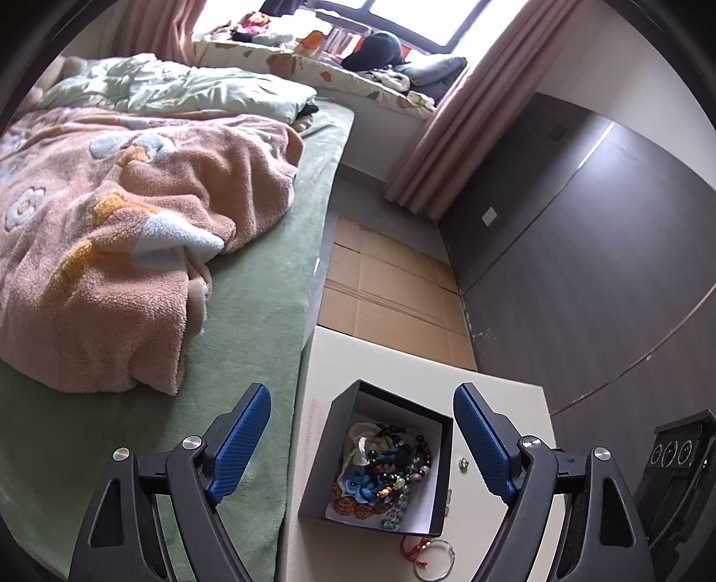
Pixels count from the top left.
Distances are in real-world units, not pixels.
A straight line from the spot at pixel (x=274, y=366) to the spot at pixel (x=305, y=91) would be 0.83 m long.
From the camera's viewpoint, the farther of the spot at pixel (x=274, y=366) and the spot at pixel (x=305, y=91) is the spot at pixel (x=305, y=91).
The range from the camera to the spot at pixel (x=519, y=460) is 0.06 m.
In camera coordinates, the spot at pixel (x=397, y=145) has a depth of 1.41 m.
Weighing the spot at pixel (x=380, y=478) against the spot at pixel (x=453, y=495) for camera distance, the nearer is the spot at pixel (x=380, y=478).
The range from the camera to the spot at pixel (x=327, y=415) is 0.25 m.
